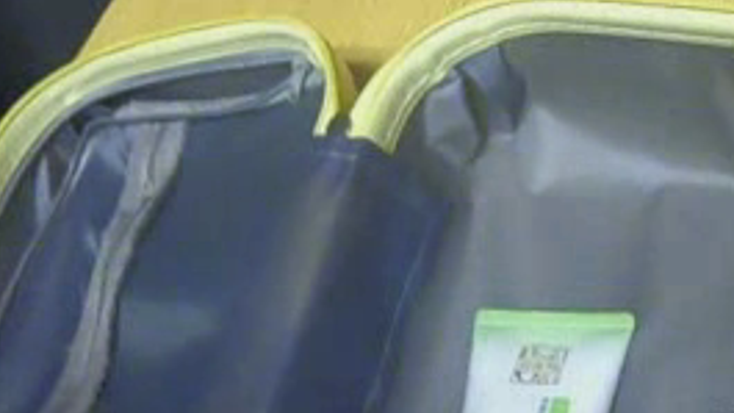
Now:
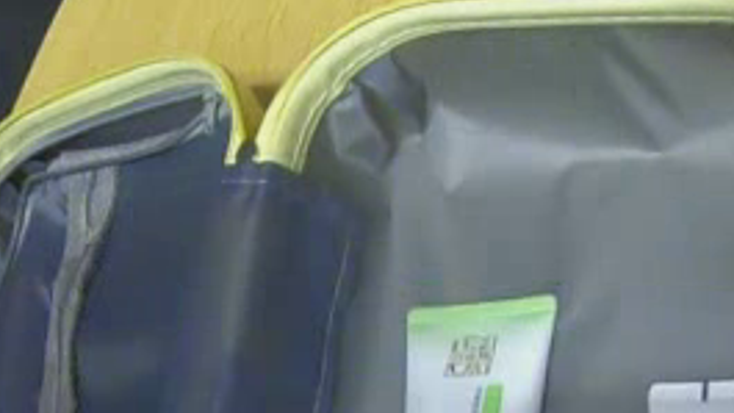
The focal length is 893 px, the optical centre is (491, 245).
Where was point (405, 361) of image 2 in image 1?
[469, 362]
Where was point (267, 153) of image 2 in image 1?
[360, 129]
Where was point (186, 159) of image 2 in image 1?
[267, 124]
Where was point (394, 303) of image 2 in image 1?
[464, 301]
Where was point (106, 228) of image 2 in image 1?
[168, 184]
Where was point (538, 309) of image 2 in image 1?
[616, 325]
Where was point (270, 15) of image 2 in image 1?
out of view
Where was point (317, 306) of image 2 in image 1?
[386, 294]
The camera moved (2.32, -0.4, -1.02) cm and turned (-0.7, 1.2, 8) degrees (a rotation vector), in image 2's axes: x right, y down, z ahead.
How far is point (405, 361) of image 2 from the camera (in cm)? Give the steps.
Same point in image 1: (469, 362)
Lens distortion: too large to triangulate
Depth by eye ≈ 32.3 cm
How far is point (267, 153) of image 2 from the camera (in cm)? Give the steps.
Same point in image 1: (360, 129)
Lens distortion: too large to triangulate
Depth by eye ≈ 32.8 cm
